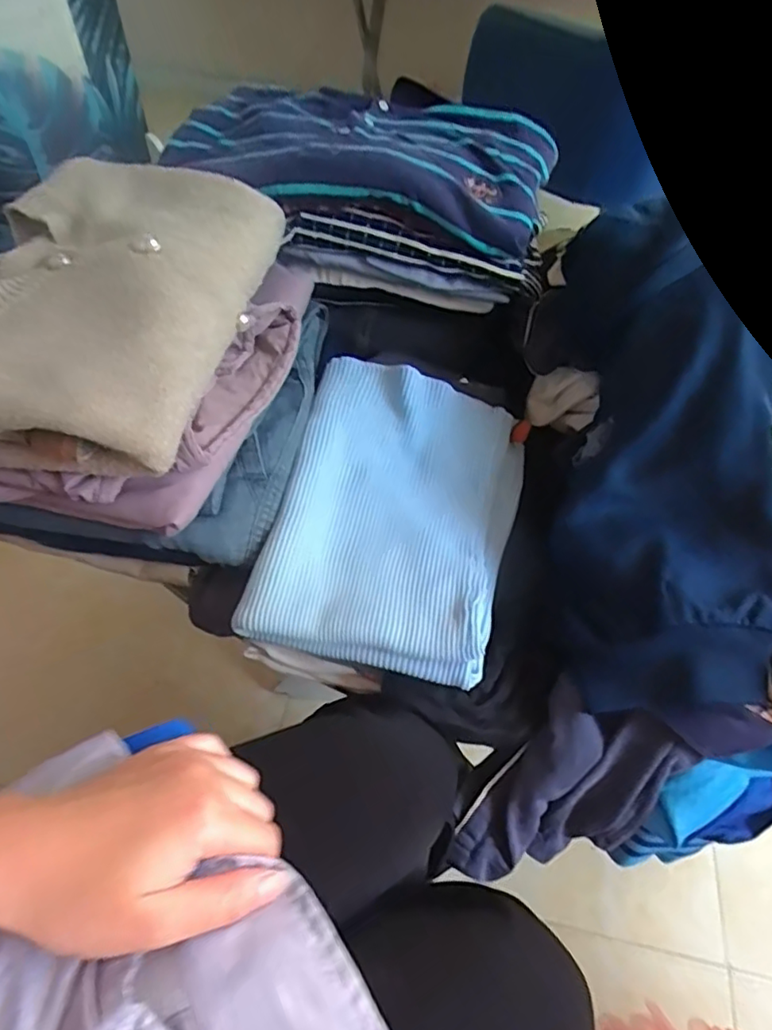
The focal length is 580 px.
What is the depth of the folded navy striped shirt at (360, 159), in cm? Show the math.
Edge pixels: (190, 113), (538, 218)
True span ≈ 34.7 cm
Apparent span = √((538 - 190)² + (218 - 113)²) = 363 px
Depth = focal length × true span / apparent span = 580 × 34.7 / 363 = 55.4 cm
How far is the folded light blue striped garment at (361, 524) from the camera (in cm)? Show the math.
Edge pixels: (409, 365), (343, 664)
True span ≈ 24.1 cm
Apparent span = √((409 - 343)² + (664 - 365)²) = 306 px
Depth = focal length × true span / apparent span = 580 × 24.1 / 306 = 45.7 cm
